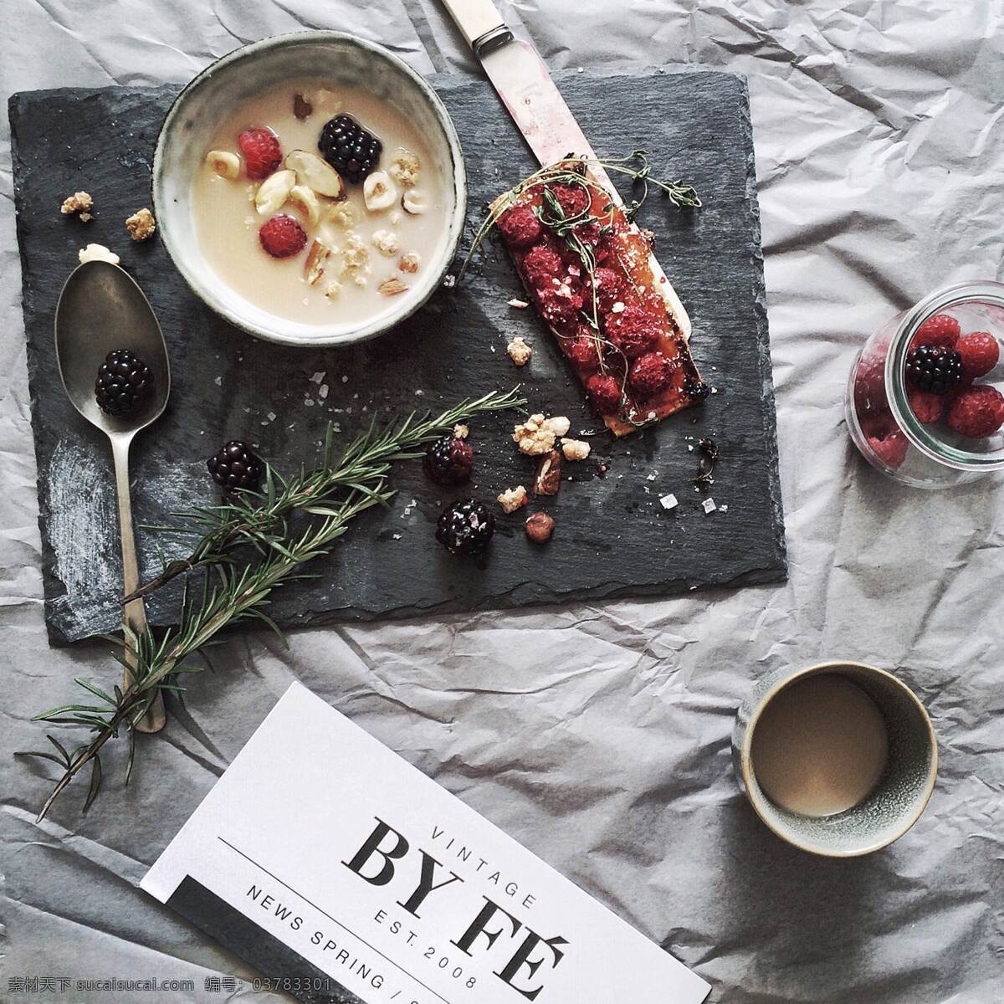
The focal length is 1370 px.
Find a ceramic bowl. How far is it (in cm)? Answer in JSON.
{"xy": [261, 79], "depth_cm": 52.3}
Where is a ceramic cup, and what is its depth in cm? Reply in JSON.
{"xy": [888, 788], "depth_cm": 52.8}
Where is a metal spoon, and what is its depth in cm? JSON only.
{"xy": [79, 357], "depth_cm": 54.1}
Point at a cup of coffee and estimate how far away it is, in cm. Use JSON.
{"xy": [834, 756], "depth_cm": 53.7}
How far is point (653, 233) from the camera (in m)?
0.556
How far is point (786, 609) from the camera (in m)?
0.559
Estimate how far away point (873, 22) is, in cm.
56.7
